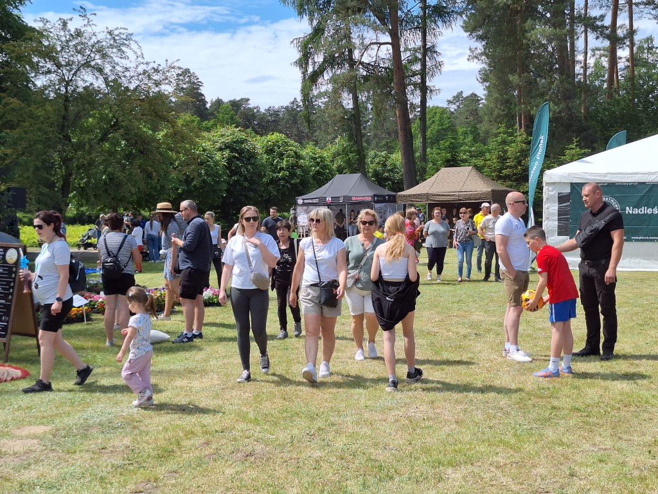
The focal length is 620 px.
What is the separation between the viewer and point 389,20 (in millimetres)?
28031

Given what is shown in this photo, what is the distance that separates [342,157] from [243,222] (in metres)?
29.4

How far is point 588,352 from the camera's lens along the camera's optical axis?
706 cm

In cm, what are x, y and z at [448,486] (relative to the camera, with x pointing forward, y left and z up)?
(370, -71, -142)

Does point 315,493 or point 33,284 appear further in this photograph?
point 33,284

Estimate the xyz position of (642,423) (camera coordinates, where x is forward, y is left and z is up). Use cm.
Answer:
(473, -238, -134)

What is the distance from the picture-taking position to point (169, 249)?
358 inches

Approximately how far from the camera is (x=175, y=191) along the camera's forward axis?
1257 inches

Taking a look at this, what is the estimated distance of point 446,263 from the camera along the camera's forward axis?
18.6 metres

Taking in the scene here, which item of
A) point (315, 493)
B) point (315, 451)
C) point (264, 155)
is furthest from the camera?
point (264, 155)

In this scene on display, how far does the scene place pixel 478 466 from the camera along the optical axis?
3.98 metres

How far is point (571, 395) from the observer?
5.46 metres

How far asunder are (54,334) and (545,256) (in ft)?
15.4

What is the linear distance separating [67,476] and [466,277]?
11.9 metres

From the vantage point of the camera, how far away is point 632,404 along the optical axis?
520 cm

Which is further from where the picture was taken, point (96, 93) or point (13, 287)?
point (96, 93)

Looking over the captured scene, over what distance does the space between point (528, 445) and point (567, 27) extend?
100 ft

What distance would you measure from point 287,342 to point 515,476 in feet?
15.4

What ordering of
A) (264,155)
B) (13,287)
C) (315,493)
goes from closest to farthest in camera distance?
(315,493) < (13,287) < (264,155)

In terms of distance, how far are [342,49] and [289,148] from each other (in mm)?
12931

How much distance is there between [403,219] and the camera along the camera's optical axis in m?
5.95

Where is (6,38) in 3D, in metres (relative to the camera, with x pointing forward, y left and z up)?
(23.72, 12.27, 7.92)

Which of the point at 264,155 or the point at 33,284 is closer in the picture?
the point at 33,284
